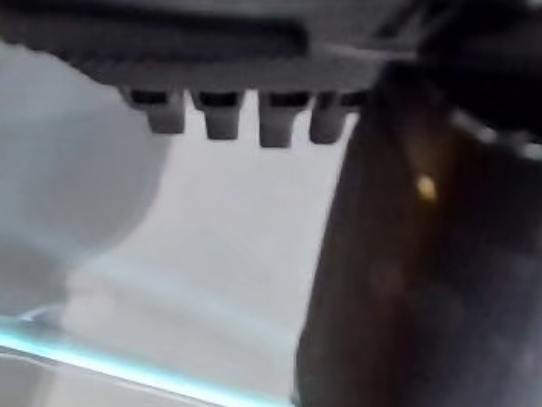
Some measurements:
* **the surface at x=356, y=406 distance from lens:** 6.0 centimetres.
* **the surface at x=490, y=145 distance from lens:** 4.6 centimetres.
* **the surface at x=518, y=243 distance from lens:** 4.7 centimetres.
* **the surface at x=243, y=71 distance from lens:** 6.2 centimetres.
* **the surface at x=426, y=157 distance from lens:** 5.0 centimetres.
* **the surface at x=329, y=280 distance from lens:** 6.5 centimetres.
